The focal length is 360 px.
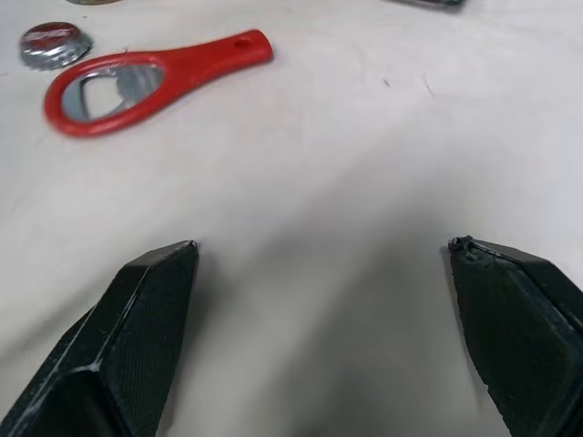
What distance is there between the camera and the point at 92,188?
0.117 metres

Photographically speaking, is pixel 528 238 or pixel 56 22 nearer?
pixel 528 238

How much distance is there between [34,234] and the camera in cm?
10.7

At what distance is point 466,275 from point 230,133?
9.0cm

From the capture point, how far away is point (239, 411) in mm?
82

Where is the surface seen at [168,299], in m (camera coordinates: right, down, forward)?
(-0.026, 0.018, 0.077)

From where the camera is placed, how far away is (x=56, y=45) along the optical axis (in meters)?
0.150

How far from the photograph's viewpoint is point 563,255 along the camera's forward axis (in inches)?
4.07

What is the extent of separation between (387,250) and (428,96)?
0.074m

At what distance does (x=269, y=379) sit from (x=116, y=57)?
140 millimetres

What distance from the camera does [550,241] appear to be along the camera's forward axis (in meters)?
0.106

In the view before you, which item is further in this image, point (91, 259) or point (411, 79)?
point (411, 79)

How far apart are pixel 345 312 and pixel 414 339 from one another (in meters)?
0.018

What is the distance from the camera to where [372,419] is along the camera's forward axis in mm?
81

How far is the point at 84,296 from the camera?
0.096 meters

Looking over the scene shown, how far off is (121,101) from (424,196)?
0.119 m

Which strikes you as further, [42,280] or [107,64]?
[107,64]

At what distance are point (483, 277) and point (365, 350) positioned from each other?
0.033 metres

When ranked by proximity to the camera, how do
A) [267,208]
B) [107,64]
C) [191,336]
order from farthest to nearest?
1. [107,64]
2. [267,208]
3. [191,336]

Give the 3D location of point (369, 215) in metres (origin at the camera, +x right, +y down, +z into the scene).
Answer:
(0.025, -0.001, 0.111)

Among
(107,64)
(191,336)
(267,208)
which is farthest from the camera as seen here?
(107,64)

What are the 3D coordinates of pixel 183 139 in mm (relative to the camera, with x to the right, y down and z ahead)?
(-38, -28, 129)

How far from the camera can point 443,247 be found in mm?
105
